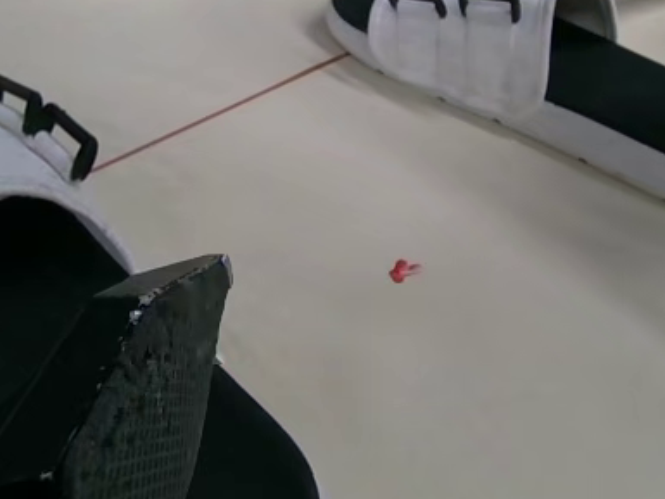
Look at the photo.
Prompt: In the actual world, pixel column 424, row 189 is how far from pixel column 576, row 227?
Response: Roughly 6.5 cm

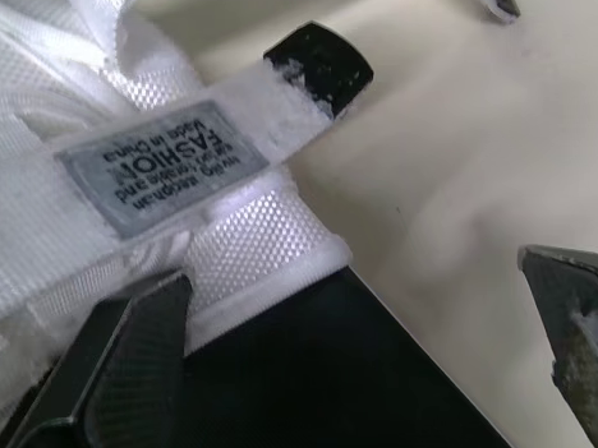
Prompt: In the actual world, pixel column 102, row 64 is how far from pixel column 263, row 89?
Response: Roughly 3.4 cm

